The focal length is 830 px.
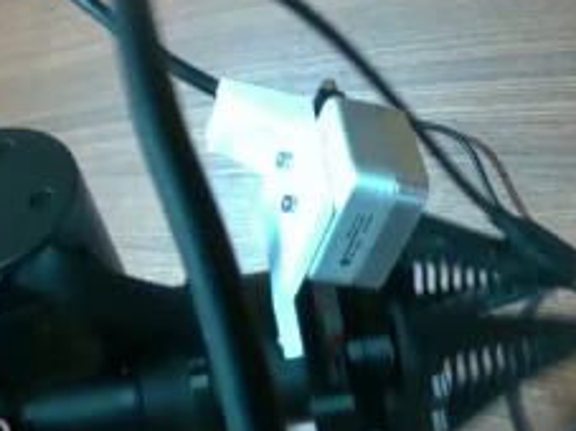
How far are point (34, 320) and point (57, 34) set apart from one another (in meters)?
0.480

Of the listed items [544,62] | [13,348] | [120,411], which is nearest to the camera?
[13,348]

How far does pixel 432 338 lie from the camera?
25.6cm

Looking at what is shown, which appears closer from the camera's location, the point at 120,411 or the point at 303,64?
the point at 120,411

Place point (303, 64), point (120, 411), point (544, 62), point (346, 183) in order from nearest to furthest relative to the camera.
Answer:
point (346, 183)
point (120, 411)
point (544, 62)
point (303, 64)

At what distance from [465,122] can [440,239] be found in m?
0.162

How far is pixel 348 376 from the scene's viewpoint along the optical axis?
25.2cm

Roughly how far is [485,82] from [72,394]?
0.884ft

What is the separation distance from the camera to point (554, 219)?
15.48 inches

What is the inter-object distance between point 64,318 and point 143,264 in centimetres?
31.8

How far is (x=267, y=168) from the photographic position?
244 millimetres

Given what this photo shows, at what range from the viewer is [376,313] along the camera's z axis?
0.258 meters

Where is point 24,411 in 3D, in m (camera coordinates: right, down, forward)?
(-0.088, 0.066, 0.271)

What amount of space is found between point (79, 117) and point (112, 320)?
1.317ft

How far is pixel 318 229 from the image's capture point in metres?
0.227

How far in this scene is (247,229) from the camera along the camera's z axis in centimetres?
50.5

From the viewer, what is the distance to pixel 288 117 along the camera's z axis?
0.241 metres

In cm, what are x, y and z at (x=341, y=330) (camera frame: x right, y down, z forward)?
(1.6, 3.6, 25.3)

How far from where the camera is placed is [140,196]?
0.570 metres

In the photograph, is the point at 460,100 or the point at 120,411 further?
the point at 460,100

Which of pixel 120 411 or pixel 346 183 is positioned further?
pixel 120 411

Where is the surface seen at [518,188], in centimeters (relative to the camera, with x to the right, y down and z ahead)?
(11.4, -1.3, 40.7)

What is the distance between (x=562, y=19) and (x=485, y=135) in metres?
0.067
